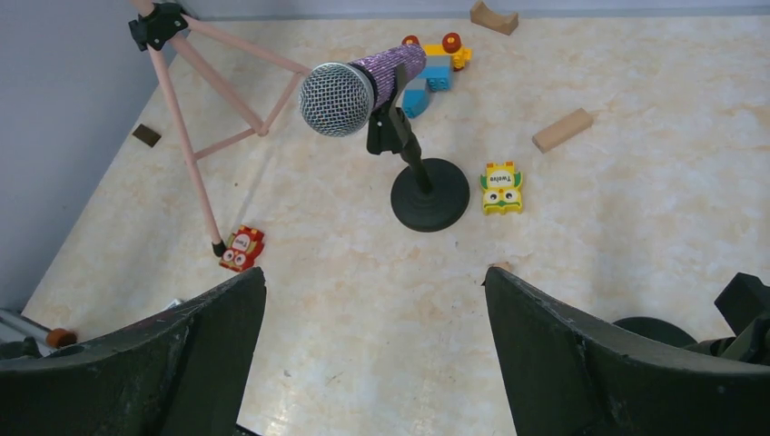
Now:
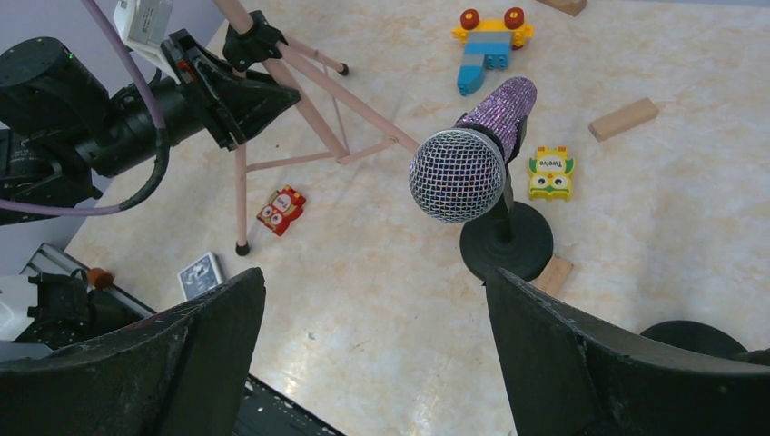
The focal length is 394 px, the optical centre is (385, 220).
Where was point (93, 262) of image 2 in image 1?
[54, 322]
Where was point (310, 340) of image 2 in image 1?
[287, 377]
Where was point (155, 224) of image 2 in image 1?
[118, 276]
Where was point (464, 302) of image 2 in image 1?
[432, 322]
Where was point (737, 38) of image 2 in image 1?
[653, 47]
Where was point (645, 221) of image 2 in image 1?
[592, 225]
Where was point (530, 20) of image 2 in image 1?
[468, 43]
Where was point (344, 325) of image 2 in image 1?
[318, 358]
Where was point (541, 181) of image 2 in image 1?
[493, 196]
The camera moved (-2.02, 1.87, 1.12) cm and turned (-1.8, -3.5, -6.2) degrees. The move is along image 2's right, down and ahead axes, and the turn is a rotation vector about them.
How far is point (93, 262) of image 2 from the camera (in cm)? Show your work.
In image 1: (54, 322)
Lens distortion: small
Without the rotation = (54, 322) rotated by (1.8, 3.5, 6.2) degrees = (87, 271)
Parallax in y = 271 - 262 = 9 px, too small to triangulate
Depth ~ 69.5 cm
